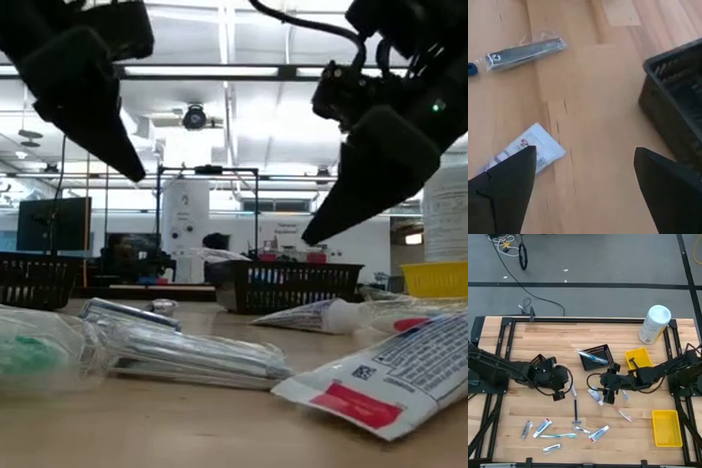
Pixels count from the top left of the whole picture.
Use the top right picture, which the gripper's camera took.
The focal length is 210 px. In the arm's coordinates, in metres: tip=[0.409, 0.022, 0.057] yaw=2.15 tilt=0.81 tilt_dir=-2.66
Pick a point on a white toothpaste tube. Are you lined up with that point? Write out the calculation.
White toothpaste tube: at (544, 146)
Going straight down, the gripper lands at: (573, 177)
Error right in the image ~ -0.024 m
Error up in the image ~ 0.023 m
Image right, in the arm's axes = (cos(yaw), sin(yaw)) = (cos(2.15), sin(2.15)) = (-0.547, 0.837)
Image up, in the arm's axes = (-sin(yaw), cos(yaw)) = (-0.837, -0.547)
Move = error right * image right + error up * image up = -0.024 * (-0.547, 0.837) + 0.023 * (-0.837, -0.547) = (-0.006, -0.033) m
Goal = tip + move = (0.409, 0.022) + (-0.006, -0.033) = (0.403, -0.011) m
Distance to move = sqrt((-0.006)**2 + (-0.033)**2) = 0.034 m
Lined up (within 0.02 m)? 0.034 >= 0.02, so no
